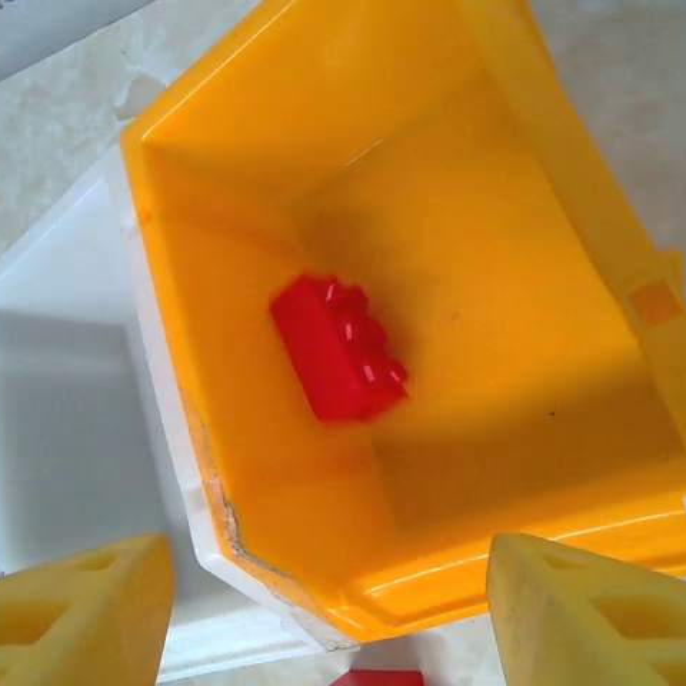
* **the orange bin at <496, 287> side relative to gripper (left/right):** right
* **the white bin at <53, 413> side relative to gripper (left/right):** left
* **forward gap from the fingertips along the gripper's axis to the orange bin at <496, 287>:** 112 millimetres
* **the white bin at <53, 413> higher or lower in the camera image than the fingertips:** higher
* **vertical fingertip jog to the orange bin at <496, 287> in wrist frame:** up by 8 millimetres
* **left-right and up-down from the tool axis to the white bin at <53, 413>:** left by 121 millimetres / down by 62 millimetres
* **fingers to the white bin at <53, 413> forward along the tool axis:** 144 millimetres
